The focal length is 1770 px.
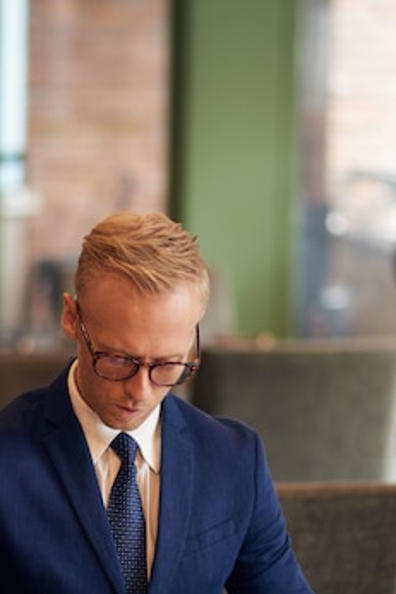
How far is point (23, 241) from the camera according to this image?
8997 millimetres

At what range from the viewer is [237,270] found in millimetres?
7890

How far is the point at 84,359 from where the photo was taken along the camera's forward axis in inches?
96.2

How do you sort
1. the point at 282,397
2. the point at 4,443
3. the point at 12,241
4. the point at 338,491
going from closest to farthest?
the point at 4,443 → the point at 338,491 → the point at 282,397 → the point at 12,241

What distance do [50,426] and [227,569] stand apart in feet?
1.08

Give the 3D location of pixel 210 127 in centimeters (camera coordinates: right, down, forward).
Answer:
(5, -72, 758)

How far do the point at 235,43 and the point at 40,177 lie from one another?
176 cm

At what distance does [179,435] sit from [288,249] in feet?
17.8

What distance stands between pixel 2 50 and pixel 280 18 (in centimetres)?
184

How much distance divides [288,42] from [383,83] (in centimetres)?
59

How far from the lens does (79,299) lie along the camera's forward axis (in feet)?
7.86

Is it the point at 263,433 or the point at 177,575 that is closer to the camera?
the point at 177,575

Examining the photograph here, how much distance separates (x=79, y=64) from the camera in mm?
8954

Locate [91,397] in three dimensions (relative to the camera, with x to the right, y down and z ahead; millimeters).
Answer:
(-148, 140, 2460)

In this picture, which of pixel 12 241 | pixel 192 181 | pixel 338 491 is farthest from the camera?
pixel 12 241

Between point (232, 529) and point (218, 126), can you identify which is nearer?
point (232, 529)

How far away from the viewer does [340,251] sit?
8209 millimetres

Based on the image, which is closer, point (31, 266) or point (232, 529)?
point (232, 529)

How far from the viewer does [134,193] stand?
894cm

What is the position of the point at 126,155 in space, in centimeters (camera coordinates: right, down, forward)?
(-36, -72, 897)

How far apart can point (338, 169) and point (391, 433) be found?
123 inches

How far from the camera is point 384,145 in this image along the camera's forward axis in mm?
8085

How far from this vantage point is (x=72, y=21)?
8930 mm
